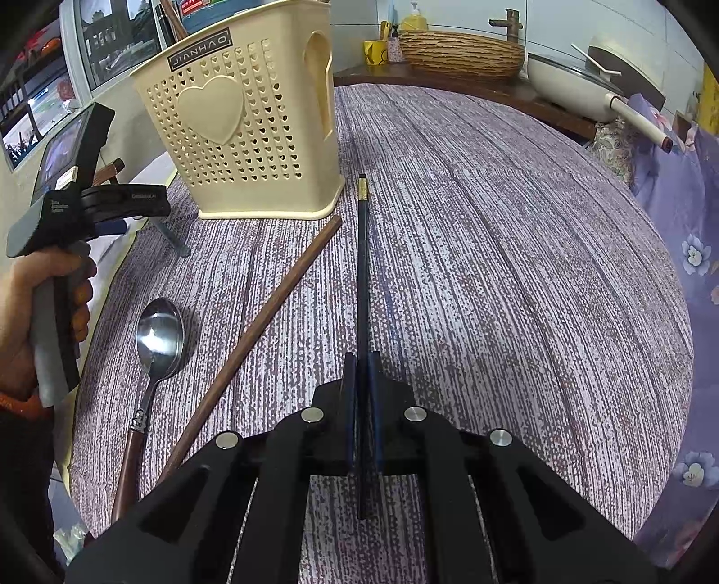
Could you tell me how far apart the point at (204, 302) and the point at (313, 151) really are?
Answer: 12.1 cm
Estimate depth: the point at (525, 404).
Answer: 10.8 cm
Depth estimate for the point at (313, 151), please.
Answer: 15.9 cm
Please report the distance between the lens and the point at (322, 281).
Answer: 16.3 cm
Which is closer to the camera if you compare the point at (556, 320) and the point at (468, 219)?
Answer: the point at (556, 320)
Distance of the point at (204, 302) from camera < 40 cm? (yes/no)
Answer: yes
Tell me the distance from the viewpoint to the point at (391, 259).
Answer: 16.9 cm
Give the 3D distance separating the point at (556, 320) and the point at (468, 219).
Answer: 9.5 cm
